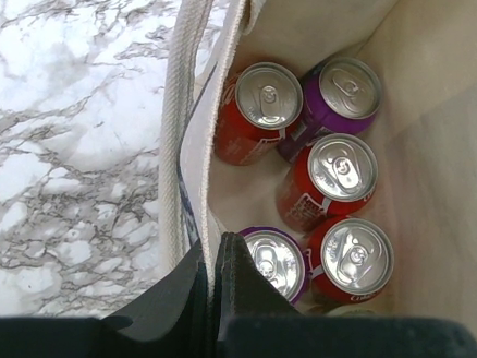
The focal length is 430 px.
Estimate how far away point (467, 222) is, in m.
0.272
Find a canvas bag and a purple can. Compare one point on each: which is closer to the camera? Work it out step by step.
Canvas bag: pixel (465, 14), depth ≈ 23.5 cm
Purple can: pixel (341, 87), depth ≈ 33.6 cm
Comparison: 23.5 < 33.6
Answer: canvas bag
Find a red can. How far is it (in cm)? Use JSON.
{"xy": [261, 98], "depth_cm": 32.5}
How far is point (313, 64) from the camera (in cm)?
34.5
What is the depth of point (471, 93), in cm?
25.0
